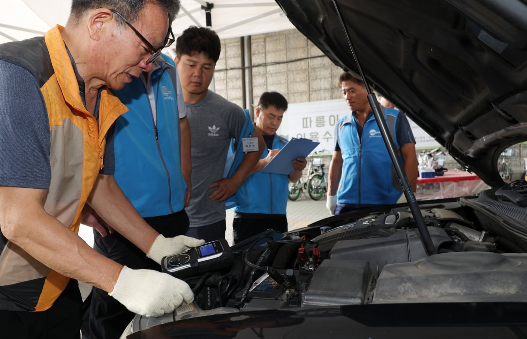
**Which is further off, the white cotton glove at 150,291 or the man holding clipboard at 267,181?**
The man holding clipboard.

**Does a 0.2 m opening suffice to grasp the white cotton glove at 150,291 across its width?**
Yes.

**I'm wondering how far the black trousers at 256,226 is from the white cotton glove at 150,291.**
1.31 m.

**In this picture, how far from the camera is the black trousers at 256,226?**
2.52 m.

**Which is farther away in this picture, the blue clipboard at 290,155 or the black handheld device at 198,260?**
The blue clipboard.

